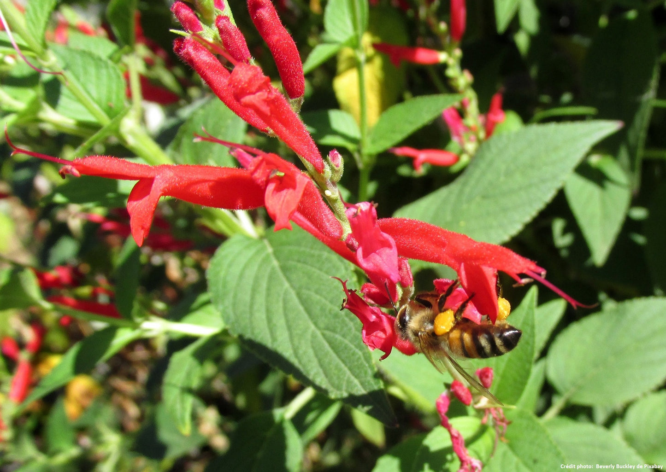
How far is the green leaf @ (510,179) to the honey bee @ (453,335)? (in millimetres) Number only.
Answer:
35
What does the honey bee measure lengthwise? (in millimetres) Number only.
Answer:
12
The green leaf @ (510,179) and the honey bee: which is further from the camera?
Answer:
green leaf
